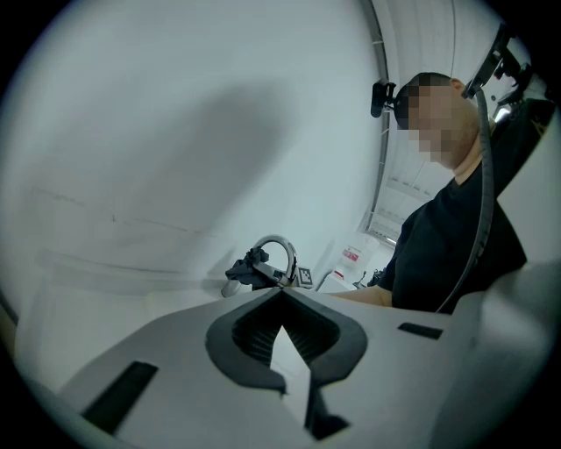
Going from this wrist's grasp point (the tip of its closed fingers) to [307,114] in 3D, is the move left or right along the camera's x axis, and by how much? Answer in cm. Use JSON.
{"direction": "right", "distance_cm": 8.7}

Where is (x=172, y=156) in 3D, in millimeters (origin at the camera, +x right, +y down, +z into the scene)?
(-212, -131, 200)

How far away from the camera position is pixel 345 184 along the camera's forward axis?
37.54 inches

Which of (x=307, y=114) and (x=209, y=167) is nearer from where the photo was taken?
(x=209, y=167)

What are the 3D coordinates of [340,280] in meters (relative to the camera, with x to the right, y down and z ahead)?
(0.543, 0.519, 1.086)

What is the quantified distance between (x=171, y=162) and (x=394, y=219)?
16.744 feet

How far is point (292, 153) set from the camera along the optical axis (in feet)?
1.400

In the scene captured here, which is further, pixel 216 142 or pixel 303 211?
pixel 303 211

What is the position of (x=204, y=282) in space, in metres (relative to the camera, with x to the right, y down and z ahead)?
(-0.240, 0.189, 0.364)

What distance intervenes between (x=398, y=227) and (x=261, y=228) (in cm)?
532.9

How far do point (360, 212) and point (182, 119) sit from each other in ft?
8.456

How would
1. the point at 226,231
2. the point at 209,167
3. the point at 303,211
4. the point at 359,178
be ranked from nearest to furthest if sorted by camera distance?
1. the point at 209,167
2. the point at 226,231
3. the point at 303,211
4. the point at 359,178

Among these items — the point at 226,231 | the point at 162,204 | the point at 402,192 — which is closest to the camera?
the point at 162,204

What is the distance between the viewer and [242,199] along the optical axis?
1.205 feet

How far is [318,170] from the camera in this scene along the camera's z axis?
0.589m

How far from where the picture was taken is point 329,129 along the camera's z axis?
511mm

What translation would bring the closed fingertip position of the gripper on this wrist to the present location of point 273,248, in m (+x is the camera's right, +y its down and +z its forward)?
(-0.041, 0.058, 0.457)

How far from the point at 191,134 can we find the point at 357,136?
1031 millimetres

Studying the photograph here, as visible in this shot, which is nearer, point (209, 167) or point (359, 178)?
point (209, 167)

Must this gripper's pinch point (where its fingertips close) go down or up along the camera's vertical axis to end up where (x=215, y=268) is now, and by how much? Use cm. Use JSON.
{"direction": "down", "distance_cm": 9.6}

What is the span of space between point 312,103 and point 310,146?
6.36 inches

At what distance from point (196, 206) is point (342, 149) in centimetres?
79.5

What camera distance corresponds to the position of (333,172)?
28.10 inches

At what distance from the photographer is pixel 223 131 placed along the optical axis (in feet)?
0.815

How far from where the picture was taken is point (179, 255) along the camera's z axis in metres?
0.290

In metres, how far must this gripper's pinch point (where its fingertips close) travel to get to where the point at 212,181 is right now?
0.286

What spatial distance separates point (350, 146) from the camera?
0.747m
